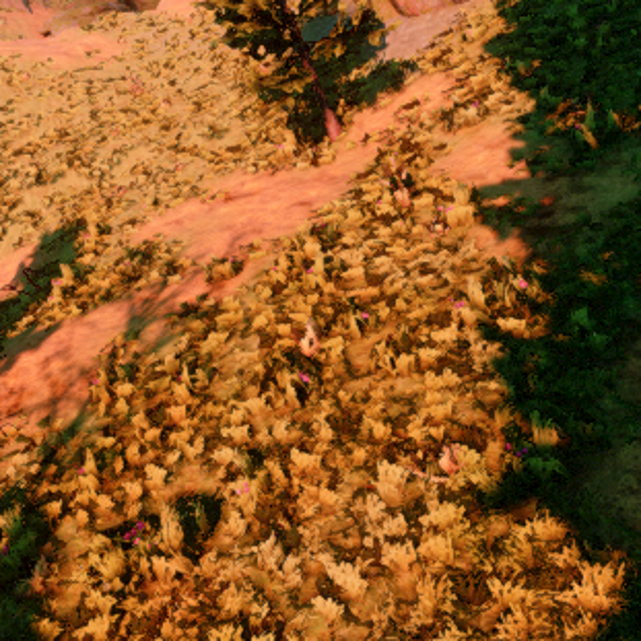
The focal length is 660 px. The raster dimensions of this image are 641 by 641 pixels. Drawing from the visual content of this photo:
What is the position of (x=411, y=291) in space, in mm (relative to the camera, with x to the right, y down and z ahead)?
(1035, -405, 8022)

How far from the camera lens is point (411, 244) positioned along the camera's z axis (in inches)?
359

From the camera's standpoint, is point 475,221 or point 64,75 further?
point 64,75

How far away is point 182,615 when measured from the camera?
5.65m

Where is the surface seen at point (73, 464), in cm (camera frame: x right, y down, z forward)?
(-273, 152, 739)

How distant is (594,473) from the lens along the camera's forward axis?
556 cm

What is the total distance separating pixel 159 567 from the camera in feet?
19.3

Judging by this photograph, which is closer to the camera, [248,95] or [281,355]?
[281,355]

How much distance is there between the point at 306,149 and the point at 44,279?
6.04 metres

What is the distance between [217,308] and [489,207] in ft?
13.1

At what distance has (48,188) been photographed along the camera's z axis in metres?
15.9

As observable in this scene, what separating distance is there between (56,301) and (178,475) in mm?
6089

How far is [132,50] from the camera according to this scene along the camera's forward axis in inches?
801

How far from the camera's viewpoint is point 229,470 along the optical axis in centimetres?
674

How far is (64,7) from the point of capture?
31.7 meters

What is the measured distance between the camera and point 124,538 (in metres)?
6.10

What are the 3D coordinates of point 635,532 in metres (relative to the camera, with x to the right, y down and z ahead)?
(2.07, 1.34, 5.05)

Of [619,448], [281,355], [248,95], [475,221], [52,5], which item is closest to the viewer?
[619,448]

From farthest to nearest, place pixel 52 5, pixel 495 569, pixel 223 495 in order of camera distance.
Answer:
pixel 52 5 > pixel 223 495 > pixel 495 569

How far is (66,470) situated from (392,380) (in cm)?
356

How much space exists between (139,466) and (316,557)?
228cm

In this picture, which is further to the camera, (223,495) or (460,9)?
(460,9)

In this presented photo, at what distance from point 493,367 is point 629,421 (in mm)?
1227
